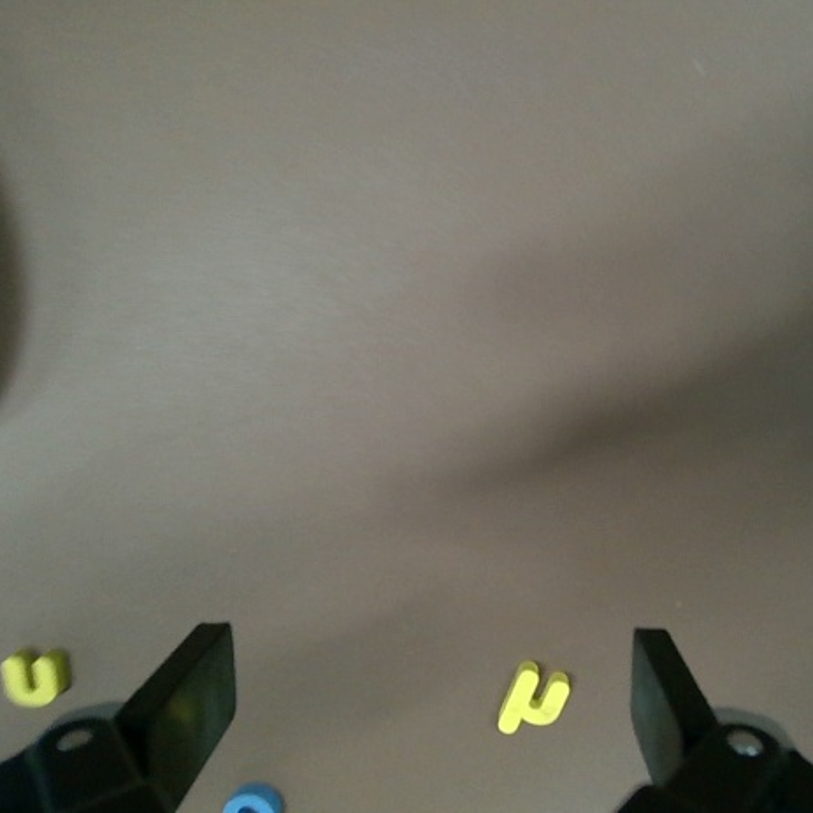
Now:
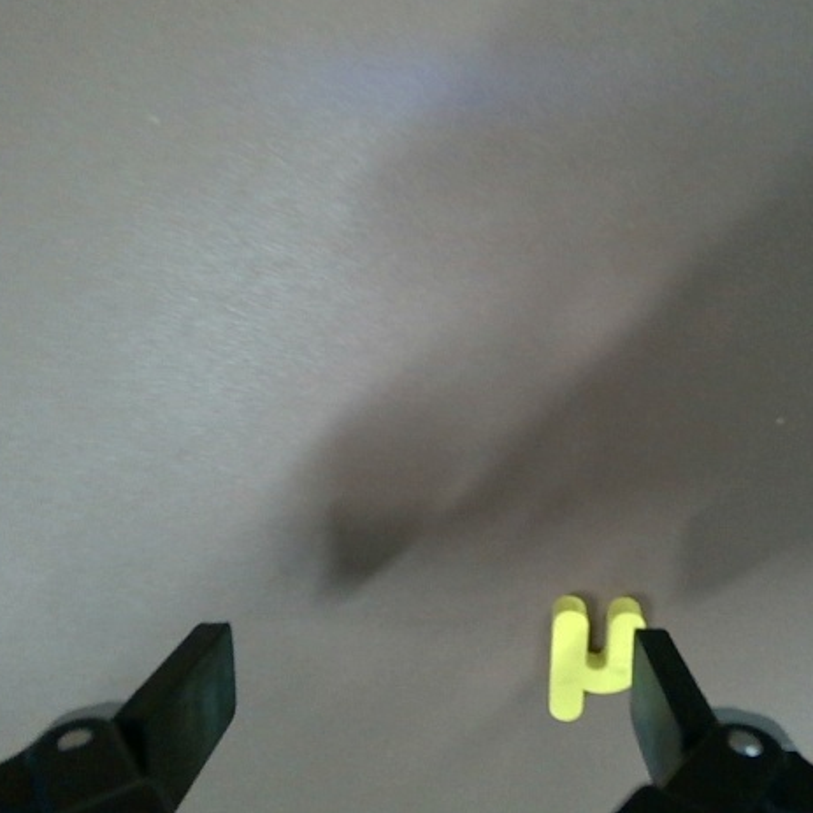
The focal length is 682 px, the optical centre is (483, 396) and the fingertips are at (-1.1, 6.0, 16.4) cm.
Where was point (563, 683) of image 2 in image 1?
[511, 710]
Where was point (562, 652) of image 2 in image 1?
[517, 691]
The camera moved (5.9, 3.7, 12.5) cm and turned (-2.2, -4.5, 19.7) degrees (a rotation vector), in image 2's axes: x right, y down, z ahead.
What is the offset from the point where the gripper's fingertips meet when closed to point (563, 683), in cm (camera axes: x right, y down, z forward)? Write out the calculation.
Same point in image 1: (511, 710)
Lens distortion: small
Corrected for the turn = (511, 710) rotated by (2.2, 4.5, -19.7) degrees = (663, 646)
Disparity in x = 663 - 563 = 100 px
Pixels from centre = 663 - 483 = 180 px
Depth = (focal length * move right - pixels from centre * move ahead) / disparity = (682 * 5.9 - 180 * 12.5) / 100 = (4023.8 - 2250) / 100 = 1773.8 / 100 = 17.7 cm
Right of the camera = (x - centre x) * depth / focal length = (563 - 483) * 17.7 / 682 = 2.1 cm
Down from the camera = (y - centre y) * depth / focal length = (683 - 396) * 17.7 / 682 = 7.4 cm
Offset = (right, down, depth) - fingertips = (2.1, 7.4, 17.7) - (-1.1, 6.0, 16.4) = (3.2, 1.4, 1.3) cm
Between the fingers? maybe
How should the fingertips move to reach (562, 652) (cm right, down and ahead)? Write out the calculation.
Same point in image 1: (517, 691)
Lens distortion: small
Corrected for the turn = (517, 691) rotated by (2.2, 4.5, -19.7) degrees = (662, 627)
Disparity in x = 662 - 562 = 100 px
Pixels from centre = 662 - 483 = 179 px
Depth = (focal length * move right - pixels from centre * move ahead) / disparity = (682 * 5.9 - 179 * 12.5) / 100 = (4023.8 - 2237.5) / 100 = 1786.3 / 100 = 17.9 cm
Right of the camera = (x - centre x) * depth / focal length = (562 - 483) * 17.9 / 682 = 2.1 cm
Down from the camera = (y - centre y) * depth / focal length = (652 - 396) * 17.9 / 682 = 6.7 cm
Offset = (right, down, depth) - fingertips = (2.1, 6.7, 17.9) - (-1.1, 6.0, 16.4) = (3.2, 0.7, 1.5) cm
Between the fingers? maybe
